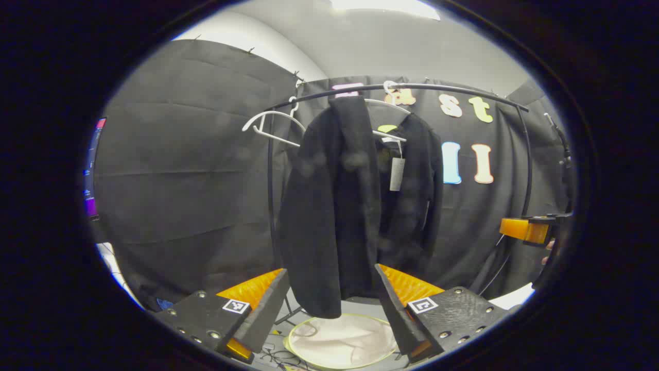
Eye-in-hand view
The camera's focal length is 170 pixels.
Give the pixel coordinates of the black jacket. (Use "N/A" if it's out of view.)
(340, 206)

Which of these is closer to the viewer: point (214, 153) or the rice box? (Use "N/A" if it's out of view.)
N/A

